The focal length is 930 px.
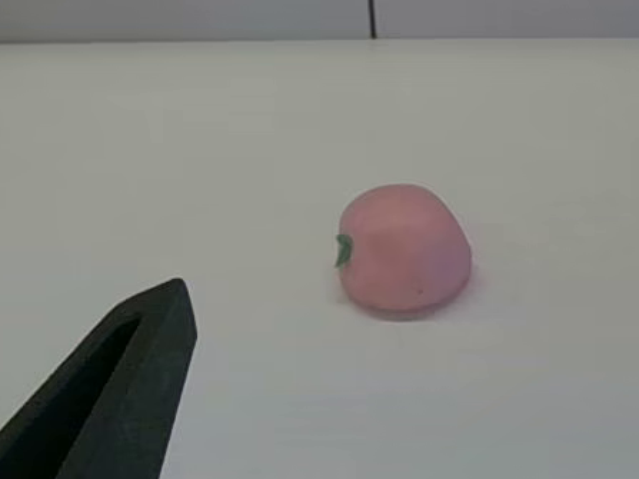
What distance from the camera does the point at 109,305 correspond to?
455 mm

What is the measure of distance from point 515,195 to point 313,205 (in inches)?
4.35

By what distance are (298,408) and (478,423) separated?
7.5 centimetres

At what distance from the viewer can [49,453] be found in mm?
94

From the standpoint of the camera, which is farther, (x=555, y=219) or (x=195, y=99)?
(x=195, y=99)

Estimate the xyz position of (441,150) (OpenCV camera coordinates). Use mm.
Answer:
(72, -51, 553)

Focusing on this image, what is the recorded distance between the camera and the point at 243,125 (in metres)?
0.60

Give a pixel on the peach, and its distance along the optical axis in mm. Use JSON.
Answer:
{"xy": [403, 248], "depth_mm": 429}

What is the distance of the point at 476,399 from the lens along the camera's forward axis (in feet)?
1.26

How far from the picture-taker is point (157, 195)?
53.5 cm

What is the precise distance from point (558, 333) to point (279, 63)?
1.094 ft

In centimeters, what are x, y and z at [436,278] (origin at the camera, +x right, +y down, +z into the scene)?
(5.5, 1.9, 43.1)

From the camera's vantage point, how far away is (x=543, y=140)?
556 millimetres

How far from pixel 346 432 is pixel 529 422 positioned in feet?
0.25

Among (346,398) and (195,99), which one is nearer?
(346,398)

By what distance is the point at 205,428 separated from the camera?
0.38 m

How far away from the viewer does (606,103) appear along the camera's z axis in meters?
0.59

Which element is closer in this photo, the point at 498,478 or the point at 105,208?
the point at 498,478
